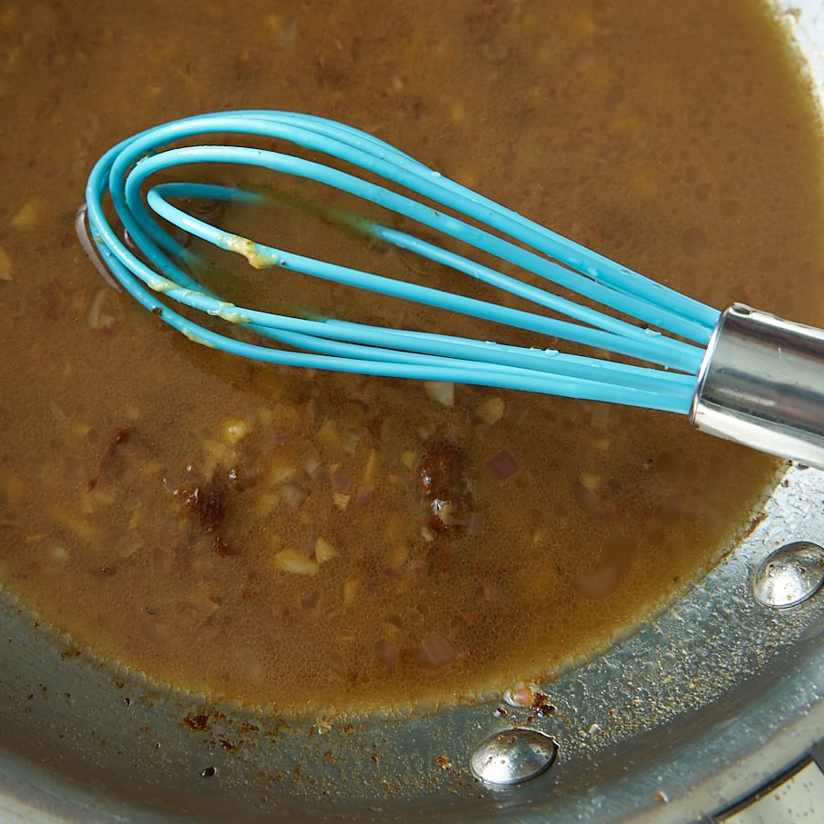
is the whisk loop thinner than 6 cm across
A. Yes
B. No
A. Yes
What's the physical length of the whisk loop?
A. 7.2 cm
B. 2.3 cm
C. 12.6 cm
D. 4.1 cm
C. 12.6 cm
Estimate the camera's range to the whisk loop.
A. 22.8 cm
B. 34.5 cm
B. 34.5 cm
